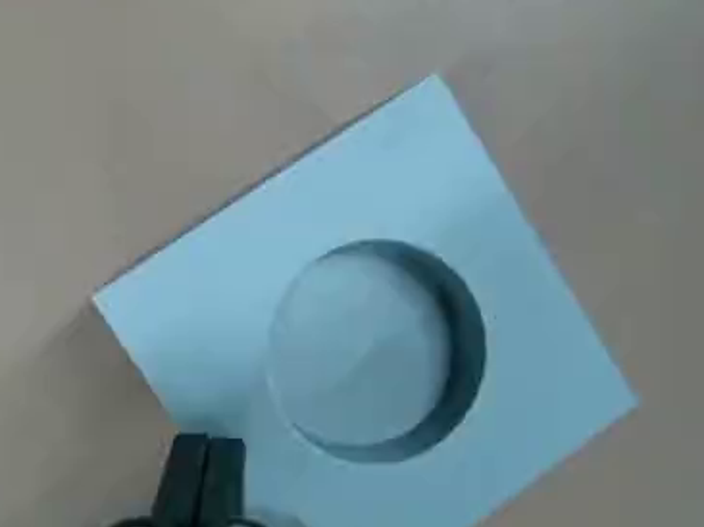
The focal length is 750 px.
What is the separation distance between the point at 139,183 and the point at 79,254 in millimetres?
29

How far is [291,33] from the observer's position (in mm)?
236

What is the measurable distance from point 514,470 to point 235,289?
0.07 meters

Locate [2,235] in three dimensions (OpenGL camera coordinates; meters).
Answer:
(-0.108, 0.009, -0.220)

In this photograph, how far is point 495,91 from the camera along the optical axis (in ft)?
0.83

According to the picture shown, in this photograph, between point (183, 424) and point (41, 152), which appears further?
point (41, 152)

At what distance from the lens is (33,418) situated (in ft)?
0.74

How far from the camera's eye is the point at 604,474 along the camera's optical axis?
0.27m

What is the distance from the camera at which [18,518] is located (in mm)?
226

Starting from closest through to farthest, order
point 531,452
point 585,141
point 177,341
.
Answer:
point 177,341 < point 531,452 < point 585,141

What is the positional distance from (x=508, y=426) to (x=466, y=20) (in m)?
0.14

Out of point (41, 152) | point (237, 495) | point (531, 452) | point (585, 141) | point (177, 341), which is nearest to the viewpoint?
point (237, 495)

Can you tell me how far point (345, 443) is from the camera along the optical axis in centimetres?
17.8

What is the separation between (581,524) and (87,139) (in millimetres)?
210

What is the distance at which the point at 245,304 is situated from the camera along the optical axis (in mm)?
159

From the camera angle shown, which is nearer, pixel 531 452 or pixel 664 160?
pixel 531 452

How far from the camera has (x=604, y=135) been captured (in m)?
0.26

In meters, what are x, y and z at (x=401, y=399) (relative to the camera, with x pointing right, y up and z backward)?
(0.011, -0.032, -0.183)

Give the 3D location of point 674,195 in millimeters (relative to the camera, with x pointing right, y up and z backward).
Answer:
(109, 24, -271)

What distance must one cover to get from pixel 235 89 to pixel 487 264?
0.350ft

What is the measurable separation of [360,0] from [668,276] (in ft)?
0.46

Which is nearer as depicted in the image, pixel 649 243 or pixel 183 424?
pixel 183 424

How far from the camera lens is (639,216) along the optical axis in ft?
0.88
